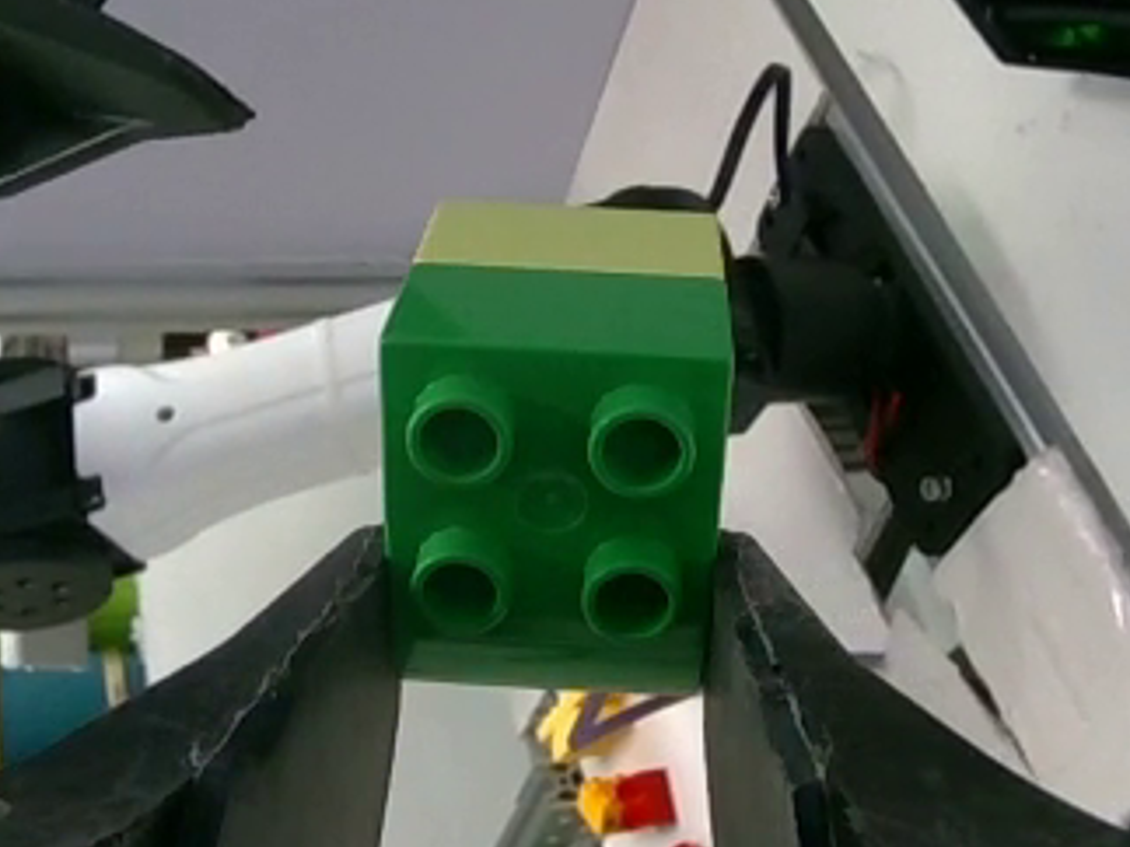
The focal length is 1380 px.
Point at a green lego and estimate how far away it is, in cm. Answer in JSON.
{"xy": [558, 341], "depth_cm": 12.4}
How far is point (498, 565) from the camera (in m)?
0.13
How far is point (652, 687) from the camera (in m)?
0.14
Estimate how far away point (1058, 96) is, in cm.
49.2
